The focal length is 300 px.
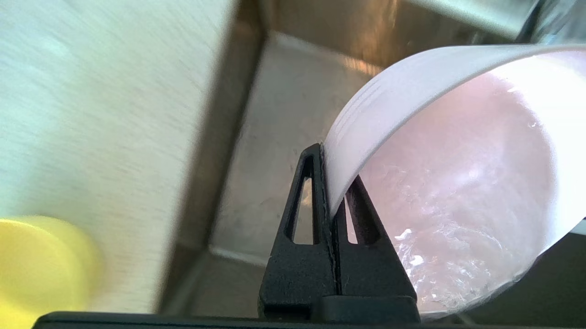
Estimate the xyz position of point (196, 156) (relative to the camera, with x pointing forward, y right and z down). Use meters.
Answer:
(0.286, -0.094, -0.011)

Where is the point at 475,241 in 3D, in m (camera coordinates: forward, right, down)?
(0.180, 0.110, 0.045)

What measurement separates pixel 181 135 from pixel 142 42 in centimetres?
8.8

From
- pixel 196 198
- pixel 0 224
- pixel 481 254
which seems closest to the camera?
pixel 481 254

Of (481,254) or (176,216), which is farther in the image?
(176,216)

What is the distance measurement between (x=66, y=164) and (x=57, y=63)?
0.291 feet

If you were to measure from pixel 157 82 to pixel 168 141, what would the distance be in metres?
0.05

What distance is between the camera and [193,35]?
0.27 metres

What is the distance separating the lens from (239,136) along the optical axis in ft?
1.62

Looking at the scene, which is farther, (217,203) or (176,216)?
(217,203)

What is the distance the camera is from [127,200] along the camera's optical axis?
0.28 m

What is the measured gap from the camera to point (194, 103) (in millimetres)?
273

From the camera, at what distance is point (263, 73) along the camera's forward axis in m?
0.49

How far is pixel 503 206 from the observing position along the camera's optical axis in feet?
0.58

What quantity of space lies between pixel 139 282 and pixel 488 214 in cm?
29.6

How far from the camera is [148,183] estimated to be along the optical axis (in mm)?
276

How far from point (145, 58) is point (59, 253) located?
0.19 meters

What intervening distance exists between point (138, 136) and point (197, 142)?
5.2 cm

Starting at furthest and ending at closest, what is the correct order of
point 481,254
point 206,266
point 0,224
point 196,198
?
1. point 206,266
2. point 196,198
3. point 0,224
4. point 481,254

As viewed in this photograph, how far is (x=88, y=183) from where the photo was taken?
270mm

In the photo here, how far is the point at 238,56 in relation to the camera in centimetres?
34.5

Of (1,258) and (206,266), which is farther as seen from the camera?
(206,266)

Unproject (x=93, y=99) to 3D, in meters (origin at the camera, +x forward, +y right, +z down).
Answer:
(0.263, -0.179, -0.062)
